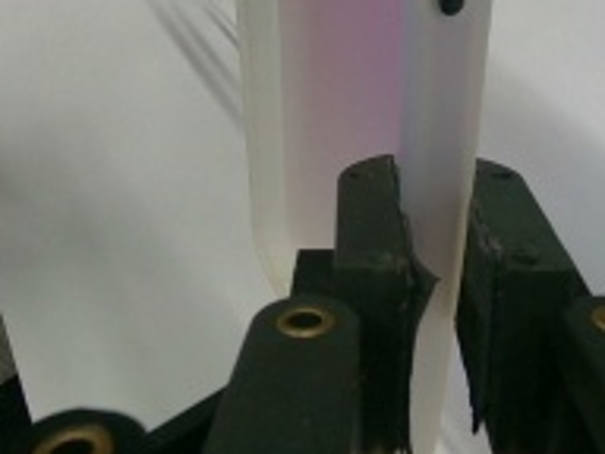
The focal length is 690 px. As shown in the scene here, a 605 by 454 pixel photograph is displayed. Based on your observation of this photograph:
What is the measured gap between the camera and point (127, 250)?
263 mm

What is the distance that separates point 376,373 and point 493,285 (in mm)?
17

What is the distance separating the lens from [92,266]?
10.36 inches

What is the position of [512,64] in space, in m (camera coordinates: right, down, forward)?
(0.083, -0.064, 0.260)

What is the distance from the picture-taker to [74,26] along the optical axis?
14.14 inches

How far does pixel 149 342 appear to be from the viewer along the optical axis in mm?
237

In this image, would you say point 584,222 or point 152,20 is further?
point 152,20

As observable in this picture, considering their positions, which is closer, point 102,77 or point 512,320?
point 512,320

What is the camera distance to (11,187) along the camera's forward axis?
0.990 feet

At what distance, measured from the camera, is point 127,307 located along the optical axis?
0.248 meters

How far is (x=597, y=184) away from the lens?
0.718 feet

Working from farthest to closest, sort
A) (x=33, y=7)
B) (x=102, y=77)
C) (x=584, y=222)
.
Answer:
(x=33, y=7)
(x=102, y=77)
(x=584, y=222)

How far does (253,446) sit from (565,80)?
23.0 cm

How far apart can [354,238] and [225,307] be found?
0.518 ft

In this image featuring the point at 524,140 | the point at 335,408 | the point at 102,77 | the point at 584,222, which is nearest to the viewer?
the point at 335,408

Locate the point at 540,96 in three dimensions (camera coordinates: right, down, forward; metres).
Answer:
(0.089, -0.049, 0.247)

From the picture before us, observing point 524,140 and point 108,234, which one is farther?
point 108,234

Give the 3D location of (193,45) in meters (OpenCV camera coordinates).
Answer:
(-0.051, -0.086, 0.323)

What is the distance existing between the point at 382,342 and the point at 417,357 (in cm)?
1.1

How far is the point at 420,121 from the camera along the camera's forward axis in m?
0.073

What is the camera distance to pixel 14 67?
0.352 metres

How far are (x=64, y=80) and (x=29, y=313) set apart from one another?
5.02 inches

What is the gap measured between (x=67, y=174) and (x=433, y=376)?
0.787ft
